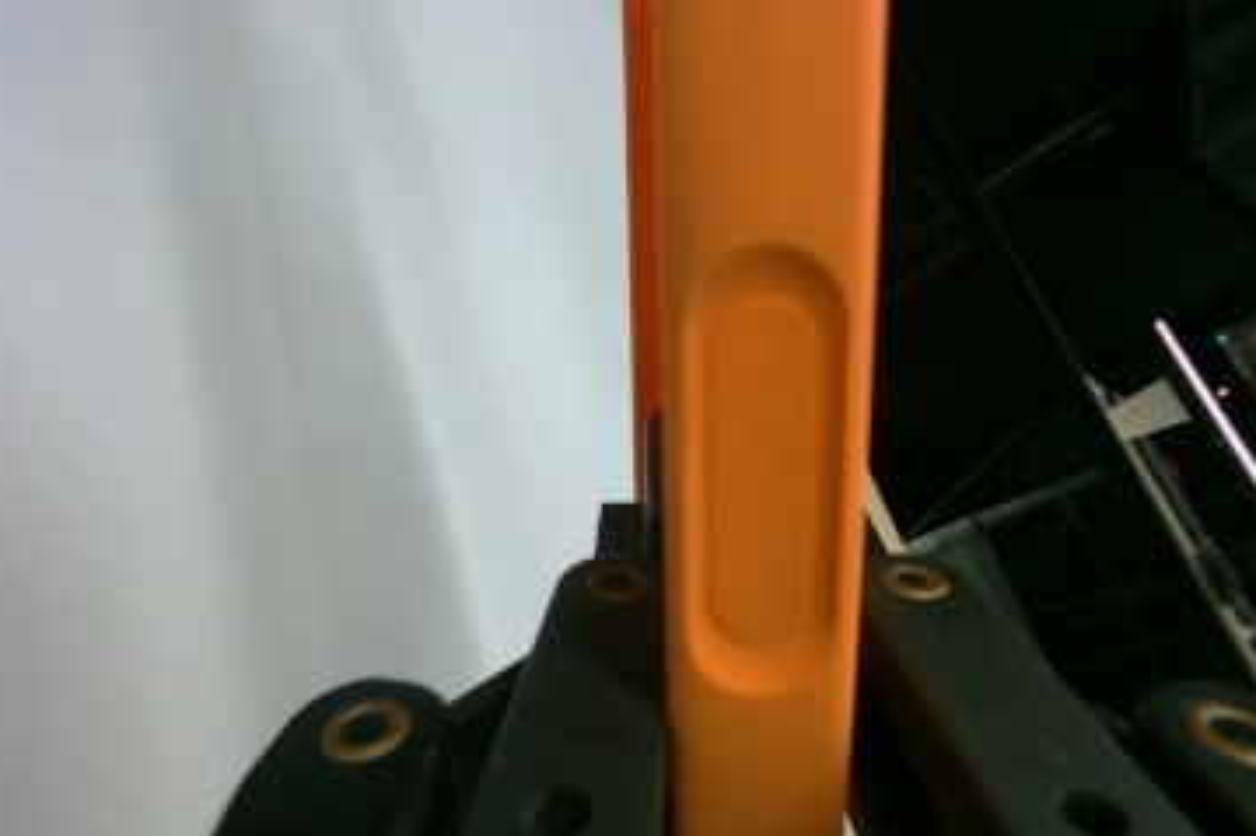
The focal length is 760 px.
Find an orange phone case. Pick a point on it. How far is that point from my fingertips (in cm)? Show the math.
Where the fingertips would meet: pixel (719, 462), depth ≈ 11.2 cm
Orange phone case: pixel (767, 68), depth ≈ 4.3 cm
Ahead = object depth − fingertip depth = 4.3 − 11.2 = -6.9 cm
Right of the fingertips ≈ -0.3 cm
Down from the fingertips ≈ -2.6 cm
Total distance = √(ahead² + right² + down²) = √((-6.9)² + (-0.3)² + (-2.6)²) = 7.4 cm
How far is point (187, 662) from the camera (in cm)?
14.9
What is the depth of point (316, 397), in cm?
20.1
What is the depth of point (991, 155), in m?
1.95
